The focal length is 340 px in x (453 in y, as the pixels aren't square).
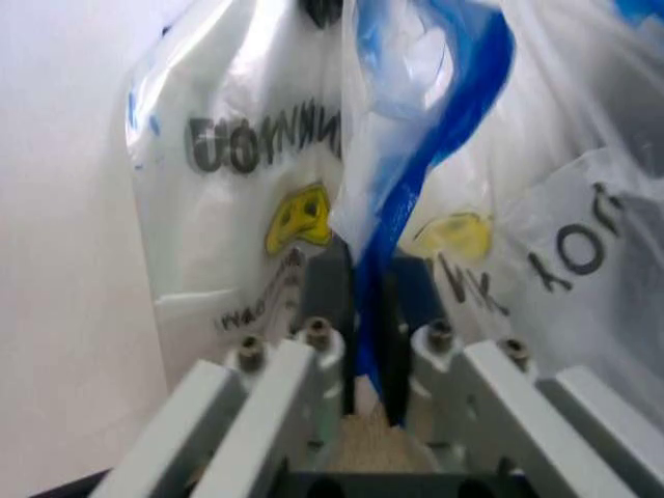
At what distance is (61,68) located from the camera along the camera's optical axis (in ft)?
0.805

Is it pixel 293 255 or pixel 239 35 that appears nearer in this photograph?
pixel 239 35

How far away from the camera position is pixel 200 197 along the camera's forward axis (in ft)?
0.938

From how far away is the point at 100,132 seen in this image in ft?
0.900

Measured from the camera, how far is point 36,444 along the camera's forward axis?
0.386m

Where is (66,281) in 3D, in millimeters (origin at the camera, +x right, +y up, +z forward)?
(-250, -22, 317)

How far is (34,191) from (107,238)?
5.9 cm

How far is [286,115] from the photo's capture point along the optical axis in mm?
300

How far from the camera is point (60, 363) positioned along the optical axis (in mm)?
353

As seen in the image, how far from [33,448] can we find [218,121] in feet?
1.225

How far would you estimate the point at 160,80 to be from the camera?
0.248 m

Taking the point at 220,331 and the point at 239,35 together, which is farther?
the point at 220,331

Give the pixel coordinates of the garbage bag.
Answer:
(415,156)

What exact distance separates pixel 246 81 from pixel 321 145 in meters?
0.096

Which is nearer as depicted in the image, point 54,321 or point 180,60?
point 180,60

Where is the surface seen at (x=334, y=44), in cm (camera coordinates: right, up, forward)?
(0.3, 13.7, 29.8)

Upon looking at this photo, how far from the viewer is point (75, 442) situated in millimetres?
410

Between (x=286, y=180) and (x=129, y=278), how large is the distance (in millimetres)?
179
